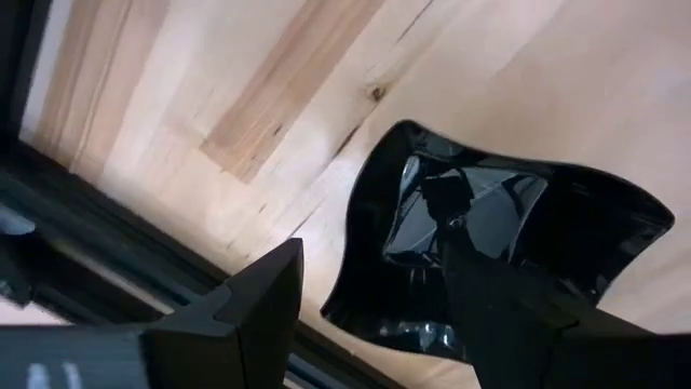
fingers to the black plate at (507, 233) forward along the gripper's axis: 3.1 centimeters.
L/R of the black plate at (507, 233) w.r.t. gripper: Right.
